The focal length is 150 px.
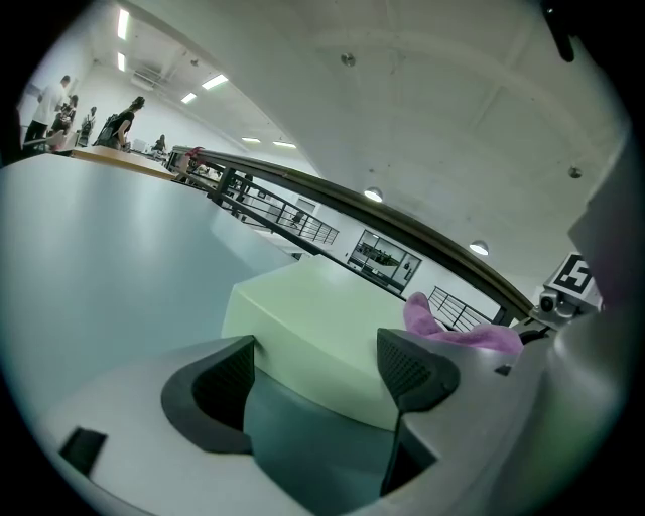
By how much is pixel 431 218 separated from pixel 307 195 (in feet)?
19.208

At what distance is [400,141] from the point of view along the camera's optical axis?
2.602 meters

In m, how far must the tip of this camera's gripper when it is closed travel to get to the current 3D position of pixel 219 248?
0.279

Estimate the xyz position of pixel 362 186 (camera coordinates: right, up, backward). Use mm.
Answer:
(1472, 2561, -5110)

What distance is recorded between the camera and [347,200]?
466mm

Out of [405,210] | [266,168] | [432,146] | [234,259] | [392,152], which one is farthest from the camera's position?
[405,210]

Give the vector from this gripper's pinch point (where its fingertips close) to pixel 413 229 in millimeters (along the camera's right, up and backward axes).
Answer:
(260, 136, -290)

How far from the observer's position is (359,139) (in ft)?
10.176

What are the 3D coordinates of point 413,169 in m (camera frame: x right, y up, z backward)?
(2.326, 2.224, -3.190)

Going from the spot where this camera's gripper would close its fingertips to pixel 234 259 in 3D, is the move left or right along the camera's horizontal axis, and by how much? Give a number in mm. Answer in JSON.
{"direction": "left", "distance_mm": 176}

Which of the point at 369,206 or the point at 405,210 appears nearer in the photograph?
the point at 369,206

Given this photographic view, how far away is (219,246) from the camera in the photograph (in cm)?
28.0

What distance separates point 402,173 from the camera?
139.75 inches

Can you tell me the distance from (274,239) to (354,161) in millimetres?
3176

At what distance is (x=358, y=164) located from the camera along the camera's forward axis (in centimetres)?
407.3

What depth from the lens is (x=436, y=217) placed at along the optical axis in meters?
4.403

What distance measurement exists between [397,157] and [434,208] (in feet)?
7.049

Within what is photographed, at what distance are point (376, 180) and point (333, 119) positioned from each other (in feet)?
8.150

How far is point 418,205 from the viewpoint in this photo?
4451mm

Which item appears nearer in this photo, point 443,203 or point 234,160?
point 234,160

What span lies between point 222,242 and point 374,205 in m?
0.424

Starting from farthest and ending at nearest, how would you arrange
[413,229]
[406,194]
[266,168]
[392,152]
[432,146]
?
[406,194], [392,152], [432,146], [266,168], [413,229]

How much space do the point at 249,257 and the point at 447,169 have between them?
4.168 m

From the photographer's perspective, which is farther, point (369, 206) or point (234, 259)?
point (369, 206)

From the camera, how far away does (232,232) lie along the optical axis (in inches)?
15.38

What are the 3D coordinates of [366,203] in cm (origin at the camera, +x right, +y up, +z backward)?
(13.8, 16.9, -44.5)
